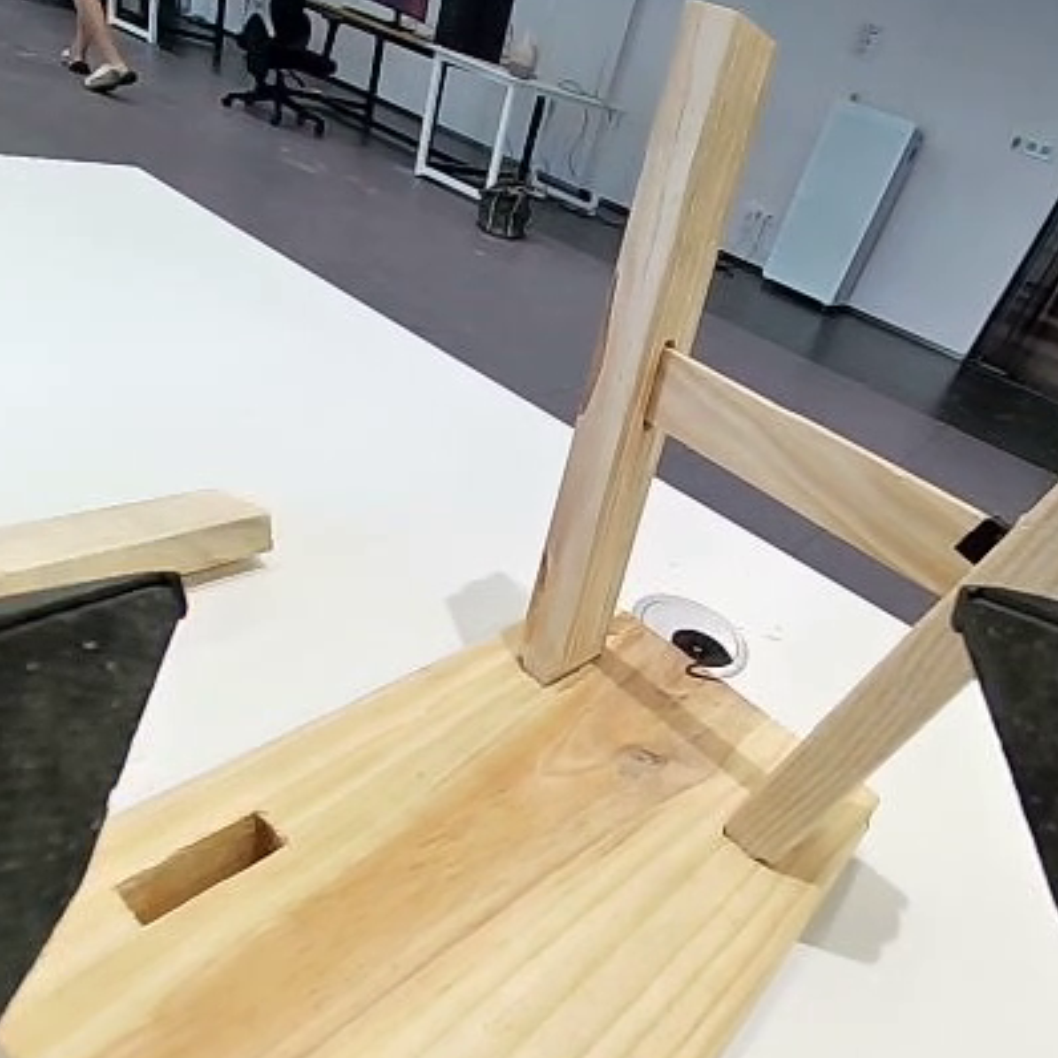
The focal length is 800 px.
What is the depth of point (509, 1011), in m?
0.19
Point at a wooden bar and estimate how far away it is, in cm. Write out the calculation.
Position in the image: (854, 493)
Endpoints: (659, 382), (957, 552)
Span in the image = √((957 − 659)² + (552 − 382)²) = 343 px
True span ≈ 10.4 cm
Distance = focal length × true span ÷ span in the image = 800 × 10.4 ÷ 343 = 24.3 cm
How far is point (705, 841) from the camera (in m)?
0.25
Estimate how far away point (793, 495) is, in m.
0.24
